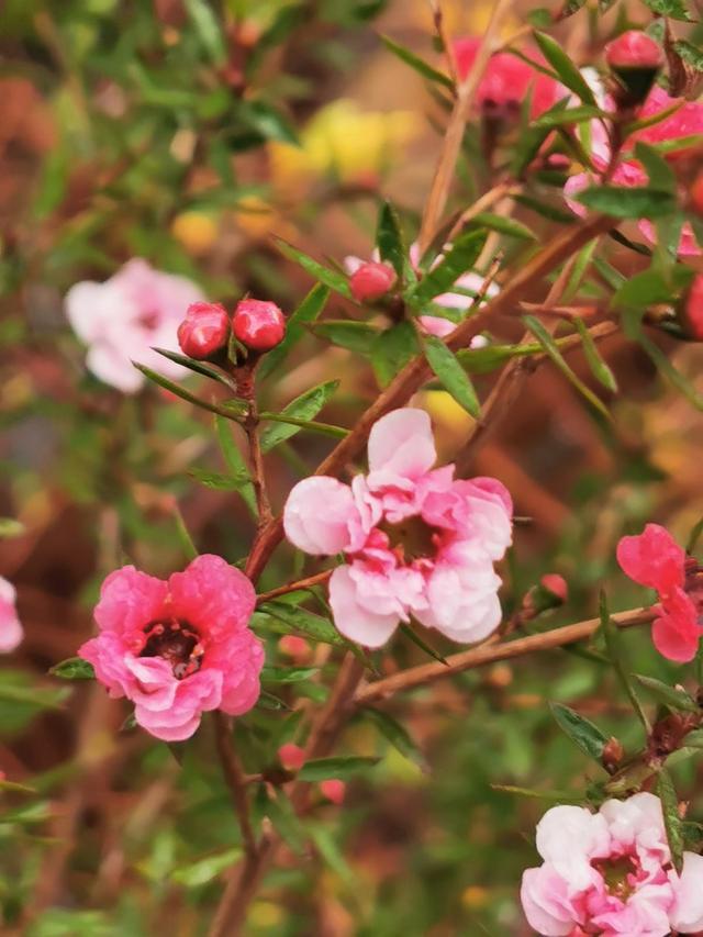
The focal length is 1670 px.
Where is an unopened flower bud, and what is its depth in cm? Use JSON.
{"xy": [633, 66], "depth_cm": 13.4}
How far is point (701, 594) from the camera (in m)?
0.155
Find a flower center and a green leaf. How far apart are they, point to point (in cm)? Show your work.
Flower center: pixel (174, 645), depth ≈ 15.2 cm
Green leaf: pixel (617, 660), depth ≈ 15.3 cm
Gap across the image ≈ 4.1 cm
Depth gap = 15.3 − 15.2 = 0.1 cm
Total distance = √(gap across the image² + depth gap²) = √(4.1² + 0.1²) = 4.1 cm
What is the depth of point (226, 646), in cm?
14.7
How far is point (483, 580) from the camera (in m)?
0.141
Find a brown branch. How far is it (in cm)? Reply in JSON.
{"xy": [493, 655], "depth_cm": 17.0}
